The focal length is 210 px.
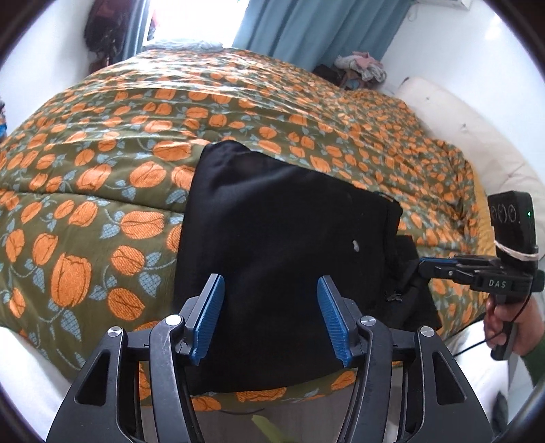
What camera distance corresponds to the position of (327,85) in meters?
1.172

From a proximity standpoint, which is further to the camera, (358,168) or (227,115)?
(358,168)

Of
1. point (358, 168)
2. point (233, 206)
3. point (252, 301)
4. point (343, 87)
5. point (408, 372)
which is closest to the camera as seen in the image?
point (408, 372)

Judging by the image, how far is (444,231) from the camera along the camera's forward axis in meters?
0.427

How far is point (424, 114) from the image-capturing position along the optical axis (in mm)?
999

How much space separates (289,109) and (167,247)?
0.501 metres

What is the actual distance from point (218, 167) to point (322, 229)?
0.119 m

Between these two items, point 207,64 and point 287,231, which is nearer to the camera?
point 287,231

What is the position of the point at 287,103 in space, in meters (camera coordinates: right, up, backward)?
(0.053, 0.369, -0.555)

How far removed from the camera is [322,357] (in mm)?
142

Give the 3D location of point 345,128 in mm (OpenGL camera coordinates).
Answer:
(256, 327, -626)

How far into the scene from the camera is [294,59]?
67.48 inches

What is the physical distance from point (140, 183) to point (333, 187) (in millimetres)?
215

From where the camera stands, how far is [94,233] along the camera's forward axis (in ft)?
0.477

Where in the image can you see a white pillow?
(460, 112)

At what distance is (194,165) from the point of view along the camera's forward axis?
0.825 ft

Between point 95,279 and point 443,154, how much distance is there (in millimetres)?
1221

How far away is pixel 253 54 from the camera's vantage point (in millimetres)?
1118
